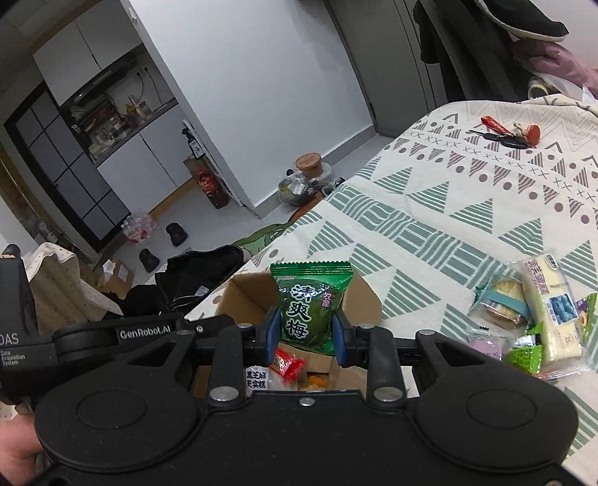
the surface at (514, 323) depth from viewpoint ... 20.7 cm
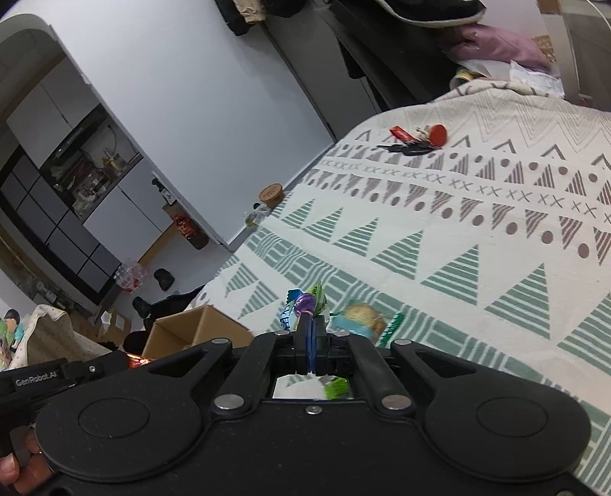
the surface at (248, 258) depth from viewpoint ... 54.0 cm
